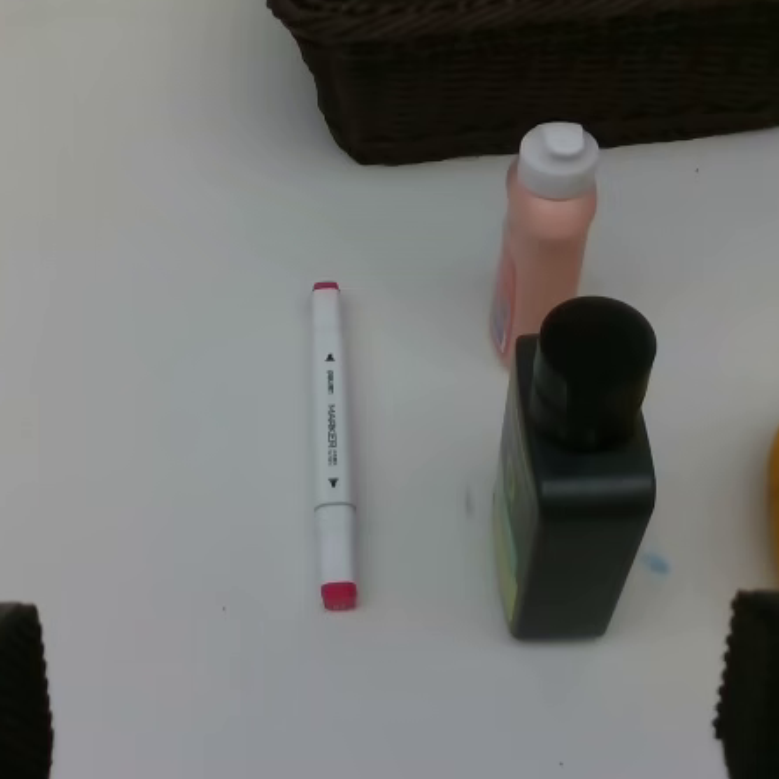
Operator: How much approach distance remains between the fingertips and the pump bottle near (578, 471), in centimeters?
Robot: Looks like 16.4 centimeters.
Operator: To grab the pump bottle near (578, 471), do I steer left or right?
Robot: Should be right.
